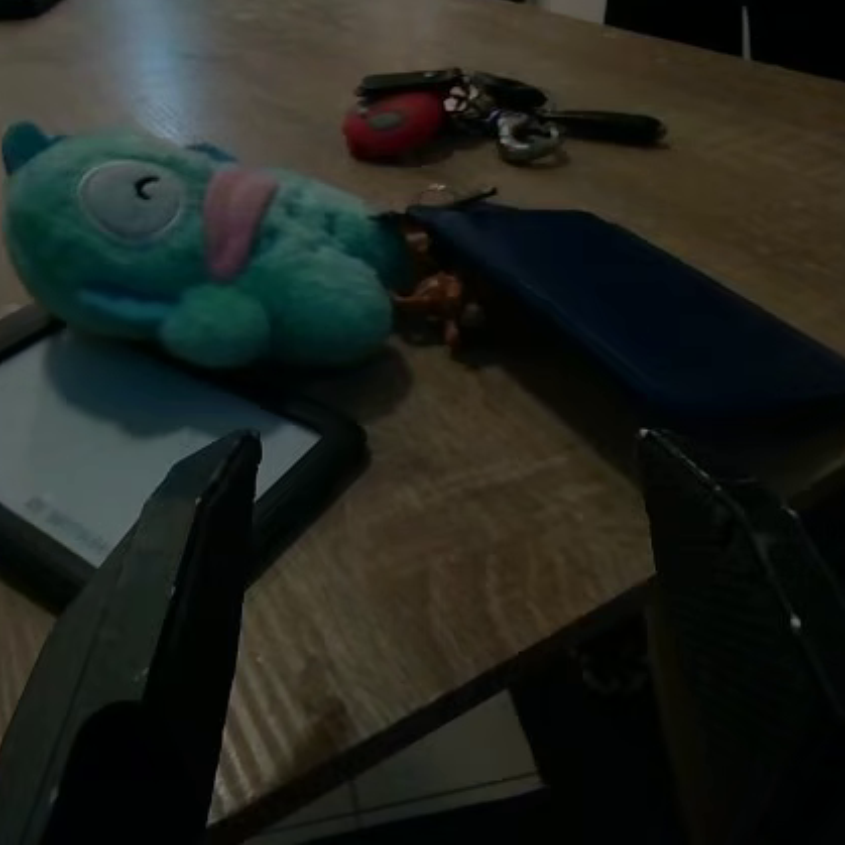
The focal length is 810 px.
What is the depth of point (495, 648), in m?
0.14
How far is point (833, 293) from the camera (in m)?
0.24
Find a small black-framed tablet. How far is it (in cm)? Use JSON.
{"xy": [87, 442], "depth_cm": 17.9}
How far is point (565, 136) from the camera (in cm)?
35.7
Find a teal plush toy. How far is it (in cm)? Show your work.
Pixel: (198, 251)
Endpoints: (5, 195), (390, 313)
Apparent size = sqrt((390 - 5)^2 + (313 - 195)^2) = 403 px
Physical size: about 9.5 cm
Depth = focal length * physical size / apparent size = 810 * 9.5 / 403 = 19.1 cm
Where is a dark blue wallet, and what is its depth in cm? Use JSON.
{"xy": [640, 319], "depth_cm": 19.3}
